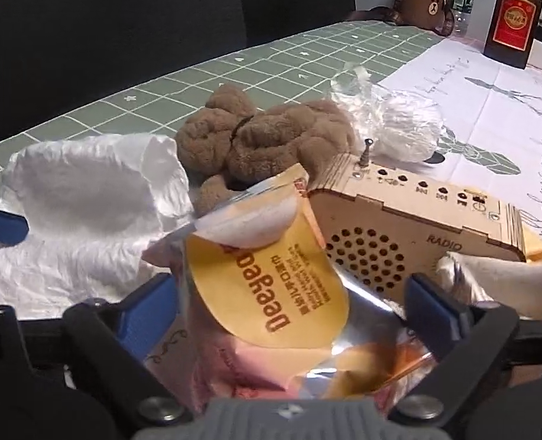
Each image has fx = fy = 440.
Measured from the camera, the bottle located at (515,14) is seventy centimetres away.
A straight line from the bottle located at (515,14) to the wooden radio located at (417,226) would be seventy-seven centimetres long.
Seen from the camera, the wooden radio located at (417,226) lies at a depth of twenty centimetres.
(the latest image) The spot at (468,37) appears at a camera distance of ninety-one centimetres.
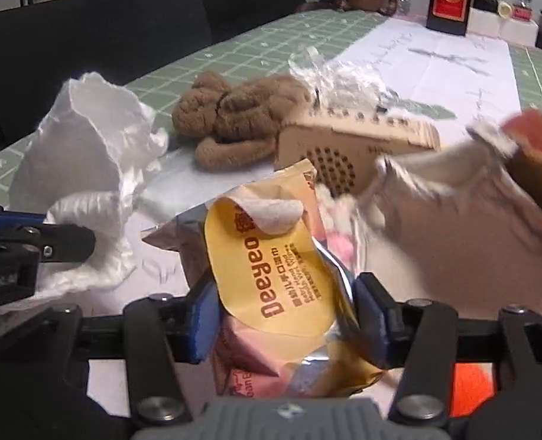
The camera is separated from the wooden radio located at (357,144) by twenty-nine centimetres.
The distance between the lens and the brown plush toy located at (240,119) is thirty-seven centimetres.
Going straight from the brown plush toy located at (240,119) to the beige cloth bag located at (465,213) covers twenty-one centimetres.
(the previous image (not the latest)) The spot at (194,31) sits fifty-three centimetres from the camera.
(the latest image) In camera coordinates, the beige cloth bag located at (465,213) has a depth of twenty-three centimetres.
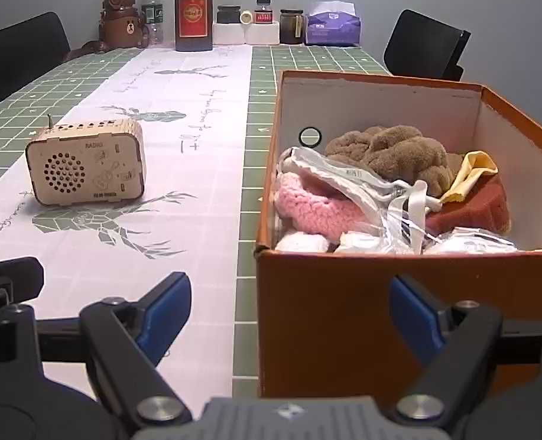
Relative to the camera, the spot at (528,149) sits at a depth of thirty-two centimetres.
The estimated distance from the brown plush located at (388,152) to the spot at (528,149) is twelve centimetres.
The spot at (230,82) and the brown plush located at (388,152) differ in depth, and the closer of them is the brown plush located at (388,152).
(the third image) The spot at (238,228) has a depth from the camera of thirty-eight centimetres.
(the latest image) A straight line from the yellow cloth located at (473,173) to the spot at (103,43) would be one hundred six centimetres long.
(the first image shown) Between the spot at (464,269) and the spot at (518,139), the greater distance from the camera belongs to the spot at (518,139).
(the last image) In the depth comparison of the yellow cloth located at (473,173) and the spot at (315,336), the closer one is the spot at (315,336).
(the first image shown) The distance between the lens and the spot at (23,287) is twenty centimetres.
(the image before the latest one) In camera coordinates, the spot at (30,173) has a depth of twenty centimetres.
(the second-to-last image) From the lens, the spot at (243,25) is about seventy-eight centimetres away.
